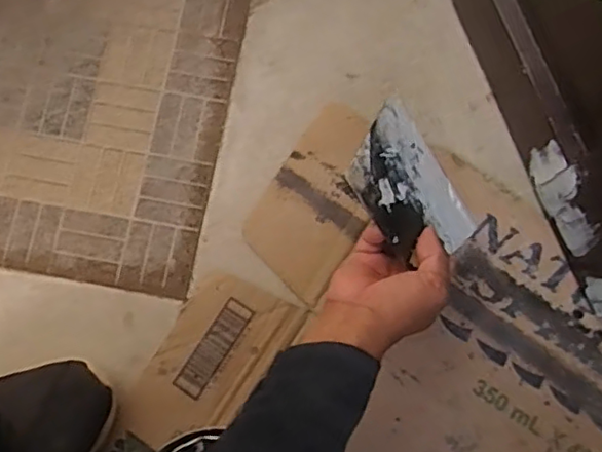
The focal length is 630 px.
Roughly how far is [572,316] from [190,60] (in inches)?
17.82

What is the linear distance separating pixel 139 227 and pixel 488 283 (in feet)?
1.112

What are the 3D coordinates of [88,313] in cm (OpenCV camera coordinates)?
(-20.1, 8.3, 59.4)

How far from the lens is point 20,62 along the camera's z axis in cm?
65.0

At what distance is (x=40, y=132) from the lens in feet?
2.071

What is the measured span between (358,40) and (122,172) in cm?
27.4

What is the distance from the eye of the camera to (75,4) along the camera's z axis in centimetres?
65.6

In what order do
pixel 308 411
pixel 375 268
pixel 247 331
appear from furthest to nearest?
pixel 247 331, pixel 375 268, pixel 308 411

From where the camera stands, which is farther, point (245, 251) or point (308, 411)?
point (245, 251)

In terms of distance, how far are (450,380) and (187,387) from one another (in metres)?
0.240

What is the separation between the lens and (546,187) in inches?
22.81

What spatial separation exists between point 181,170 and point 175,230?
0.201 ft

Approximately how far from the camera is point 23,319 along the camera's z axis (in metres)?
0.596

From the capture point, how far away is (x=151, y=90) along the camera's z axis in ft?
2.096

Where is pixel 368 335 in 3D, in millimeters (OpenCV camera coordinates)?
(49, 79, 454)

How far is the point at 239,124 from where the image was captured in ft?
2.063

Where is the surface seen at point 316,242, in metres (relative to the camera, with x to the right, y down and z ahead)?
(0.015, 0.016, 0.597)

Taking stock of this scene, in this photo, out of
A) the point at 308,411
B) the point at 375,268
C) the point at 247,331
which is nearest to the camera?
the point at 308,411

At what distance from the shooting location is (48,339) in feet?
1.936

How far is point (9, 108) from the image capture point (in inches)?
25.17

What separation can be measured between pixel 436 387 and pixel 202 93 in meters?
0.365

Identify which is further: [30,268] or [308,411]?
[30,268]

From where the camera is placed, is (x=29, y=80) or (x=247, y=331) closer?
(x=247, y=331)
